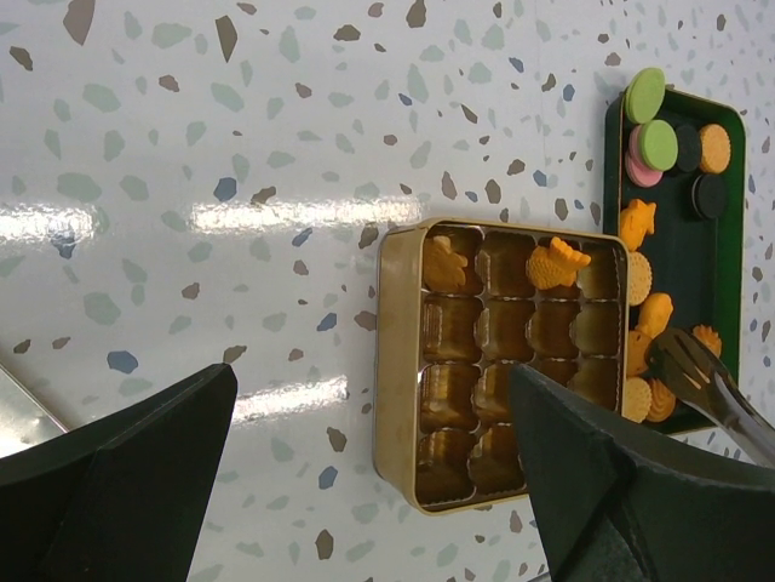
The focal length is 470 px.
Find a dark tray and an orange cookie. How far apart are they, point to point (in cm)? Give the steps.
Dark tray: at (695, 255), depth ≈ 47.2 cm
Orange cookie: at (662, 399), depth ≈ 43.2 cm
Gap in the image plane ≈ 14.7 cm
Depth gap = 47.2 - 43.2 = 4.0 cm
Straight-line distance = sqrt(gap in the image plane^2 + depth gap^2) = sqrt(14.7^2 + 4.0^2) = 15.2 cm
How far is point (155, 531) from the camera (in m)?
0.10
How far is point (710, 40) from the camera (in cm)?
47.8
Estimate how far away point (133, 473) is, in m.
0.09
